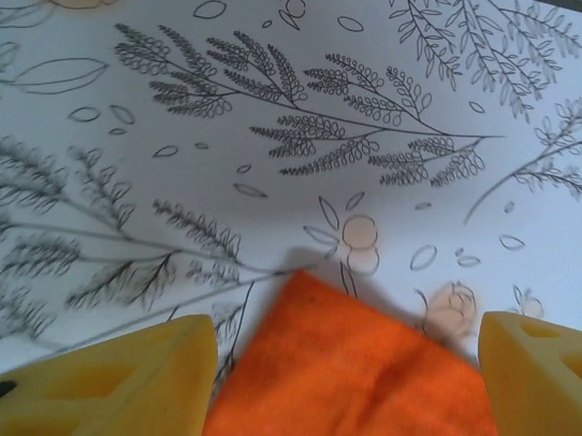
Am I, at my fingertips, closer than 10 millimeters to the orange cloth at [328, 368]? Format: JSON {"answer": false}
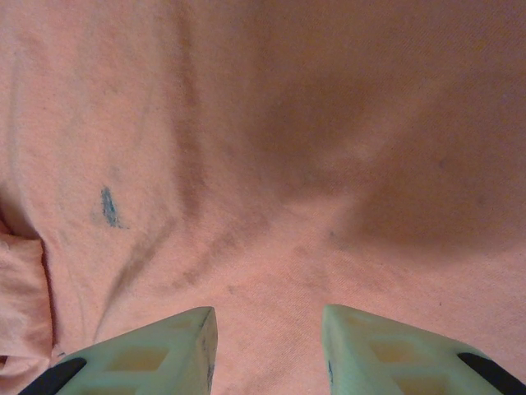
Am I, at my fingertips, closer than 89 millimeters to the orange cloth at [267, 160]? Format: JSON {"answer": true}
